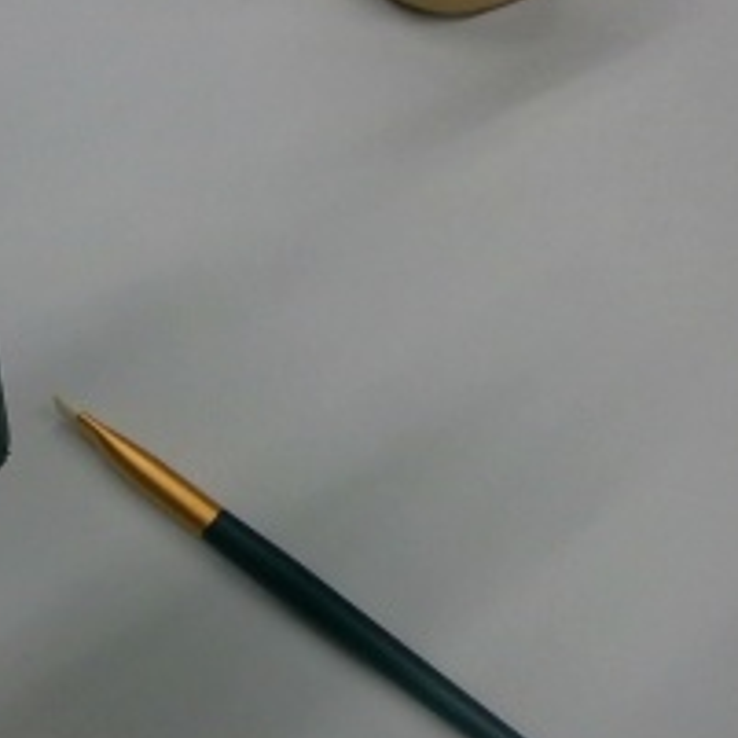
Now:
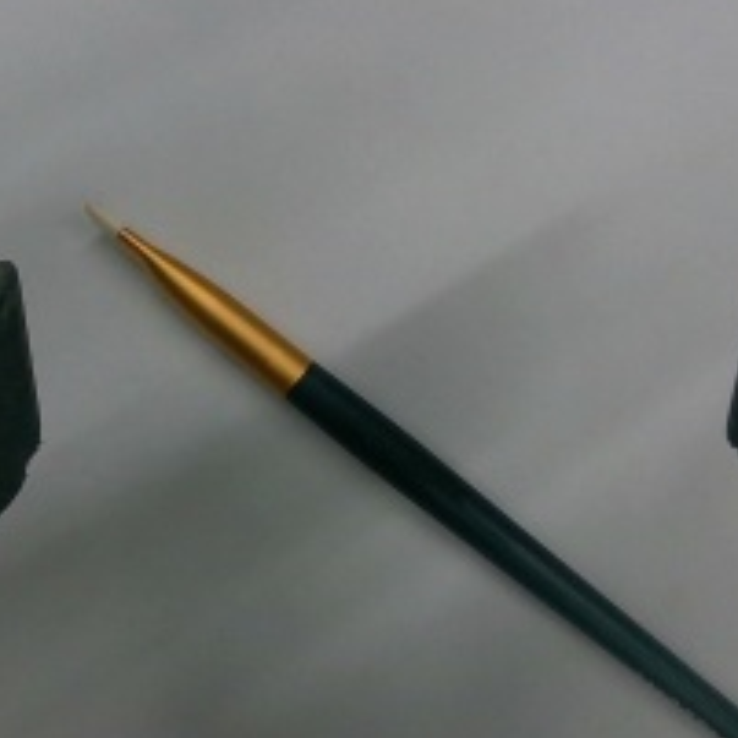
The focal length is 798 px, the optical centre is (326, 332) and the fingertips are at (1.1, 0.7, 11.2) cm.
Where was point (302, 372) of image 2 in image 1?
[215, 516]
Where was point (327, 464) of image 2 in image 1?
[240, 595]
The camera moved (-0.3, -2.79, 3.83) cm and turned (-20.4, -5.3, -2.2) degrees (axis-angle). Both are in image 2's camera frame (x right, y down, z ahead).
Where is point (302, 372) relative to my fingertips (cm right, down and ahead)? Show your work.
In image 1: (215, 516)
Lens distortion: small
Corrected for the turn = (215, 516) rotated by (20.4, 5.3, 2.2) degrees = (290, 225)
Disparity in y = 225 - 372 = -147 px
Pixels from centre = 225 - 332 = -107 px
Depth = (focal length · move down - pixels from centre · move ahead) / disparity = (798 · (-2.79) - (-107) · 3.83) / (-147) = (-2226.42 - (-409.81)) / (-147) = -1816.61 / (-147) = 12.4 cm
Right of the camera = (x - centre x) · depth / focal length = (302 - 326) · 12.4 / 798 = -0.4 cm
Down from the camera = (y - centre y) · depth / focal length = (372 - 332) · 12.4 / 798 = 0.6 cm
Offset = (right, down, depth) - fingertips = (-0.4, 0.6, 12.4) - (1.1, 0.7, 11.2) = (-1.5, -0.1, 1.2) cm
Would closing now pinch that exact spot? maybe
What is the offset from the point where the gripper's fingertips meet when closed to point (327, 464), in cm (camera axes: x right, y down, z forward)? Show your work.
In image 1: (240, 595)
Lens distortion: small
Corrected for the turn = (240, 595) rotated by (20.4, 5.3, 2.2) degrees = (313, 299)
Disparity in y = 299 - 464 = -165 px
Pixels from centre = 299 - 332 = -33 px
Depth = (focal length · move down - pixels from centre · move ahead) / disparity = (798 · (-2.79) - (-33) · 3.83) / (-165) = (-2226.42 - (-126.39)) / (-165) = -2100.03 / (-165) = 12.7 cm
Right of the camera = (x - centre x) · depth / focal length = (327 - 326) · 12.7 / 798 = 0.0 cm
Down from the camera = (y - centre y) · depth / focal length = (464 - 332) · 12.7 / 798 = 2.1 cm
Offset = (right, down, depth) - fingertips = (0.0, 2.1, 12.7) - (1.1, 0.7, 11.2) = (-1.1, 1.4, 1.5) cm
Would closing now pinch that exact spot? no
